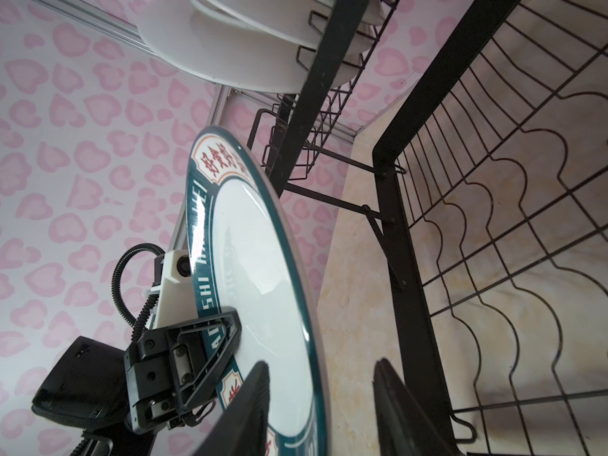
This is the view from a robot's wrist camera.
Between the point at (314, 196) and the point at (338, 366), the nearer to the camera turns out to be the point at (314, 196).
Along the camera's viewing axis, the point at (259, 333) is 0.171 m out.
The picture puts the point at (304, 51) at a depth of 0.189 m.
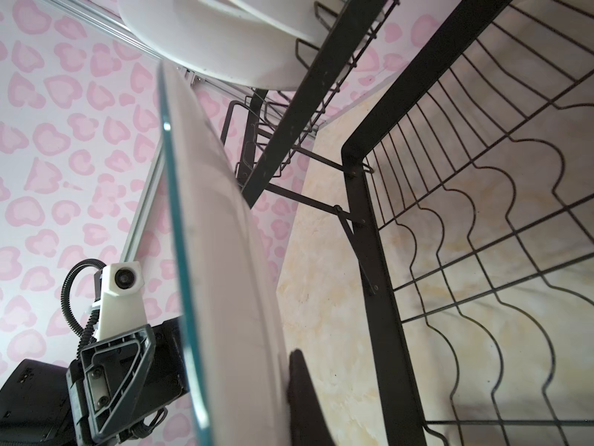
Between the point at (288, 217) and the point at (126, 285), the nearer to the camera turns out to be the point at (126, 285).
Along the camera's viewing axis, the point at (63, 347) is 0.546 m out.
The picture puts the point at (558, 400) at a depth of 0.207 m.
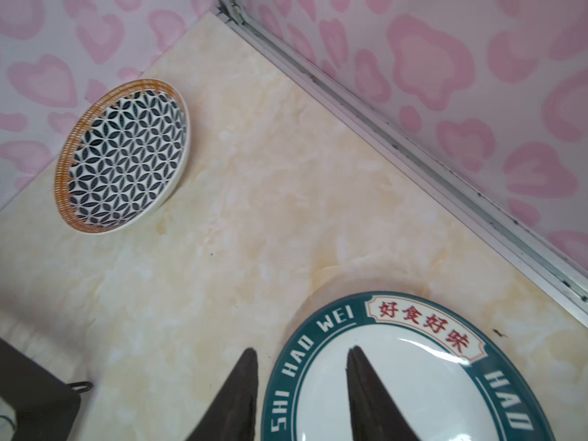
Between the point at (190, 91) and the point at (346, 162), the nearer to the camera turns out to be the point at (346, 162).
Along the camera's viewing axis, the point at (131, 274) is 0.304 m out.
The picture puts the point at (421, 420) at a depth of 0.191 m.
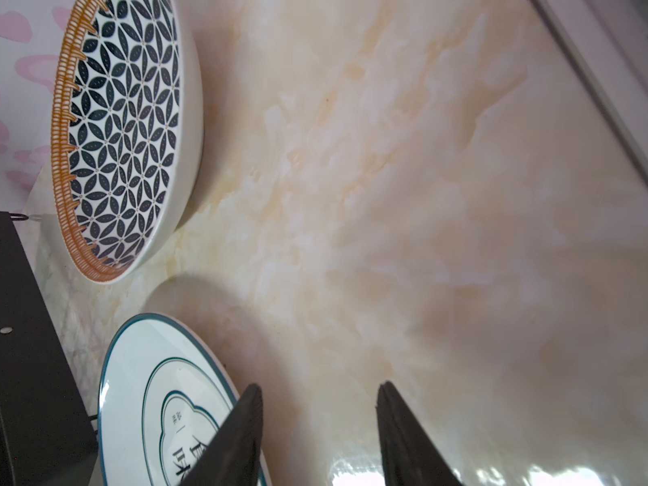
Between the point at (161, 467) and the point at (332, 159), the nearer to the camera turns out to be the point at (332, 159).
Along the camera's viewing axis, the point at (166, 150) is 0.197 m out.
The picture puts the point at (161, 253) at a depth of 0.217 m.
